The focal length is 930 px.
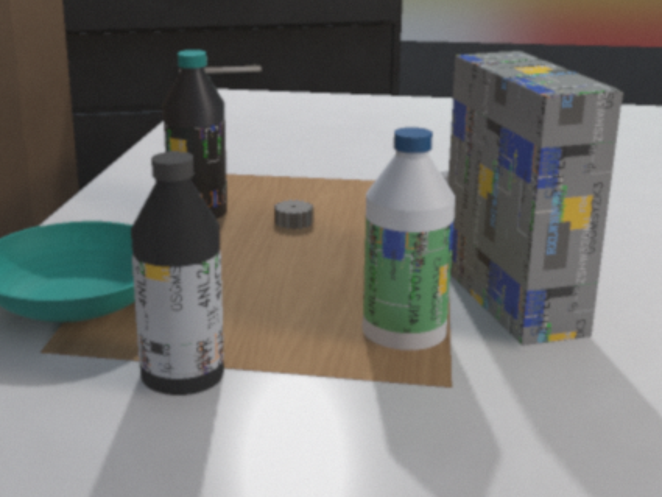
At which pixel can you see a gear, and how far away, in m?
(293, 214), 0.997 m

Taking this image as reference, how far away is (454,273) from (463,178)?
97 mm

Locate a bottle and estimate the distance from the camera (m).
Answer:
(408, 248), 0.735 m

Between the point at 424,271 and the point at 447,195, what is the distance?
0.063 metres

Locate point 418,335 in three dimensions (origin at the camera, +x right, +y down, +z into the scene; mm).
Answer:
(70, 70, 766)

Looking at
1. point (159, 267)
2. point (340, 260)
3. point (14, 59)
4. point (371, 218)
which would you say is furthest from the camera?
point (14, 59)

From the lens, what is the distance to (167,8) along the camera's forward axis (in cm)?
177.4

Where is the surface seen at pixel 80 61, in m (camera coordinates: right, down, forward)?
(-0.508, -0.379, 1.838)

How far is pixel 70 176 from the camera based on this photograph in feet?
5.521

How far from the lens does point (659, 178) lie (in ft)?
3.867

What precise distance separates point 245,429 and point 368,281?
0.173m

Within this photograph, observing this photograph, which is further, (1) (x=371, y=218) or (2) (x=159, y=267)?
(1) (x=371, y=218)

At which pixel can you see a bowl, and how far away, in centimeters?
[59,271], 87.6 centimeters

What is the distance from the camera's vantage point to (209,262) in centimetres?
66.8

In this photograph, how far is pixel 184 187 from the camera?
0.656 metres

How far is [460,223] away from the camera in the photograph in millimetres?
869

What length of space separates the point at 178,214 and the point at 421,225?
0.193 meters

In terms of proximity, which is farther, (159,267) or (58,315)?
(58,315)

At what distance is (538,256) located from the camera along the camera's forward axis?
2.466 ft

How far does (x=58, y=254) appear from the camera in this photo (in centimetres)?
88.7
